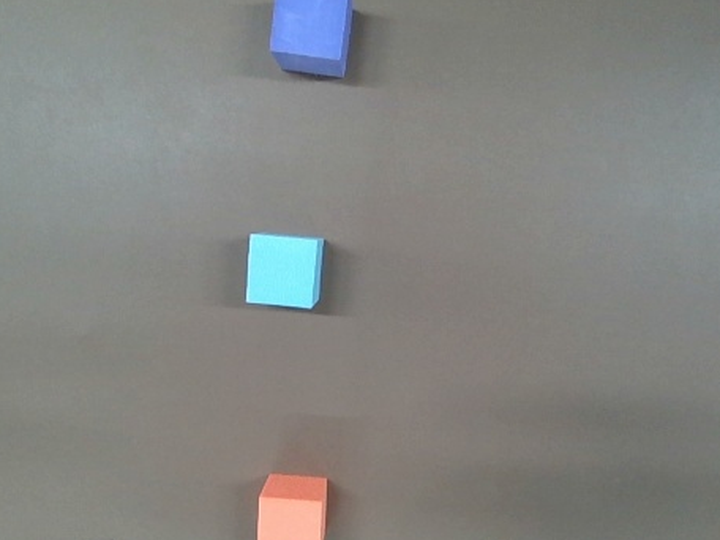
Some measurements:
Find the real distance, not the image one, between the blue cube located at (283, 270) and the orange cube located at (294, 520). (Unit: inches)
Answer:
9.3 in
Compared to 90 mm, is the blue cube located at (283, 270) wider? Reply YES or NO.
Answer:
NO
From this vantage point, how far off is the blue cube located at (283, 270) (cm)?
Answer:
53.5 cm
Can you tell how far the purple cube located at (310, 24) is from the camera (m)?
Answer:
0.497 m
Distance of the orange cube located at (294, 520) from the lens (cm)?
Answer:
58.1 cm
